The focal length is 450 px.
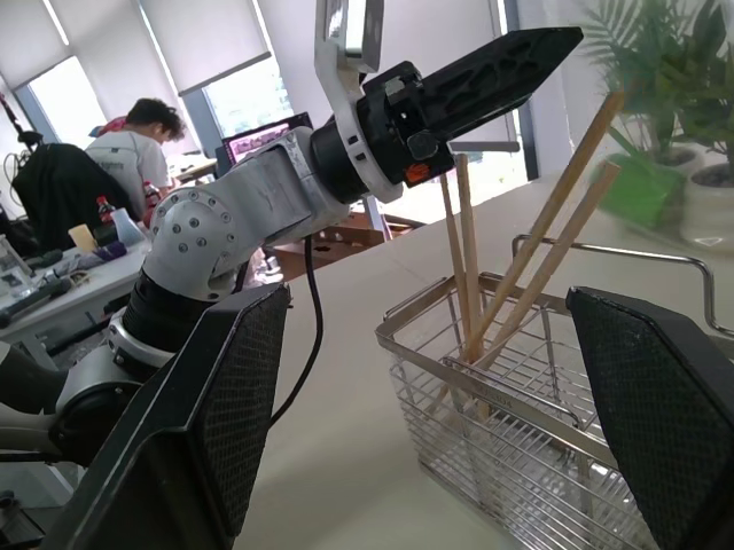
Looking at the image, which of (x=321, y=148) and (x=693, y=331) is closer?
(x=693, y=331)

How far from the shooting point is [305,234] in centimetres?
26.6

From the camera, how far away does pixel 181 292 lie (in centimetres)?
26.6

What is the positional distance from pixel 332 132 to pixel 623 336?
0.194m

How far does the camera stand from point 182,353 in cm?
6.8

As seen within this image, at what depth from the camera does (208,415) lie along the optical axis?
6.0 centimetres

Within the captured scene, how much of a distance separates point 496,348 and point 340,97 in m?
0.164

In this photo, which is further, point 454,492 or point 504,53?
point 454,492

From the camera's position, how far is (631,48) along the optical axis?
1.541 ft

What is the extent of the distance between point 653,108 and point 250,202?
45.7cm

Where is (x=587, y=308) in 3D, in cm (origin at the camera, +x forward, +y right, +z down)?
(9.4, 4.7, 0.7)

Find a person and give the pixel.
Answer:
[134,146]

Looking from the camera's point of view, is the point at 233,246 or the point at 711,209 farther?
the point at 711,209

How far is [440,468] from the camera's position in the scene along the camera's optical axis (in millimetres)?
344

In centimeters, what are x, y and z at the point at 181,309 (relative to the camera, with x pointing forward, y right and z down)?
(27.1, -10.8, 2.1)

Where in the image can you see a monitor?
[260,139]

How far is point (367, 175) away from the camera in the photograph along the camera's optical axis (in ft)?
0.748

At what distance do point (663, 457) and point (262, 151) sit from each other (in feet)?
0.759

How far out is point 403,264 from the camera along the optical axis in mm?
717
